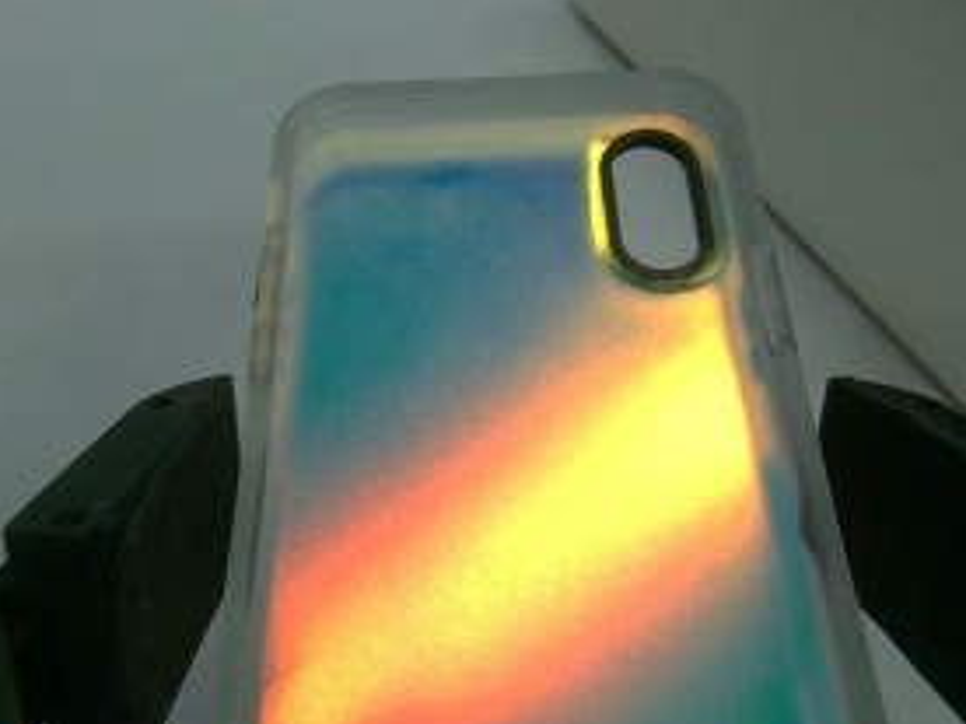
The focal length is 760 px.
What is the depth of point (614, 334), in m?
0.089
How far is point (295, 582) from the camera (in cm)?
8.0
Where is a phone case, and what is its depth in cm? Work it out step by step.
Pixel: (544, 648)
Endpoints: (246, 451), (813, 451)
Span in pixels = 813 − 246 = 567 px
Real span ≈ 6.3 cm
Depth = focal length × real span ÷ span in pixels = 760 × 6.3 ÷ 567 = 8.4 cm
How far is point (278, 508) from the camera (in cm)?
8.2
